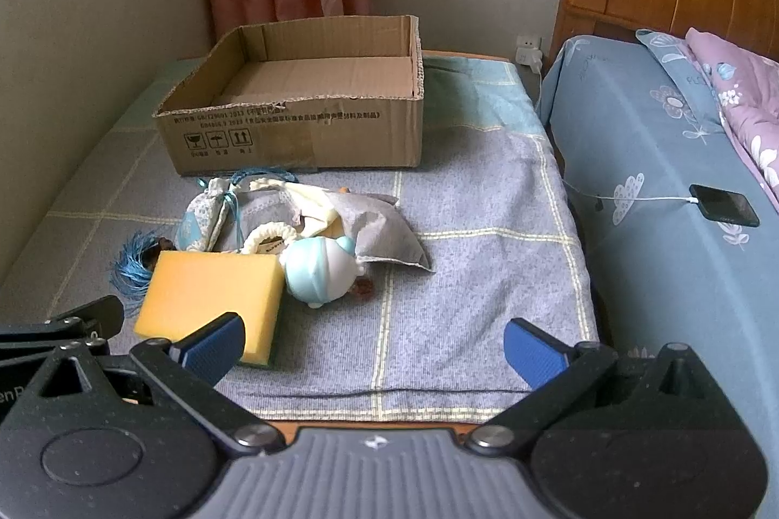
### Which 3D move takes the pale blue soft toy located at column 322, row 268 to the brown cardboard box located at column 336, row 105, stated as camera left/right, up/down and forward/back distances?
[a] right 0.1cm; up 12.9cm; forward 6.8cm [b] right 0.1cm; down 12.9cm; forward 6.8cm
a

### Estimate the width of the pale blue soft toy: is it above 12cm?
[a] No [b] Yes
a

